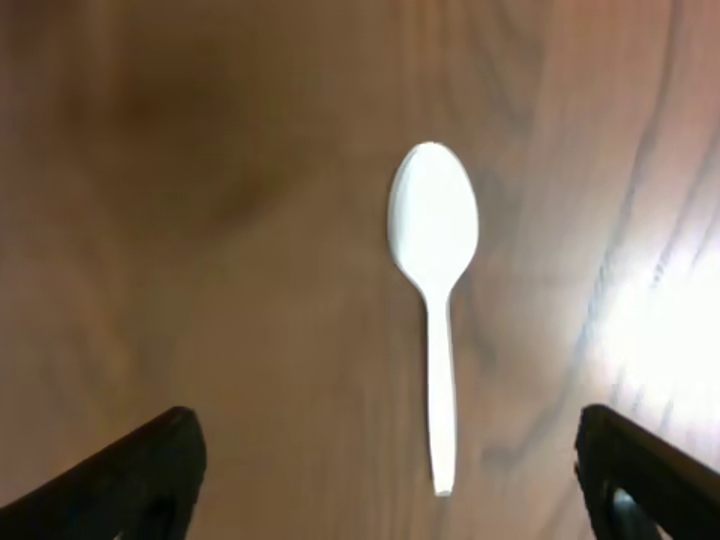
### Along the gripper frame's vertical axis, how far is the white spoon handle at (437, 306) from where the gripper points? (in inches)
Down by 1.4 inches.

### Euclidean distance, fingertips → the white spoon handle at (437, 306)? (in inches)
About 5.1 inches.

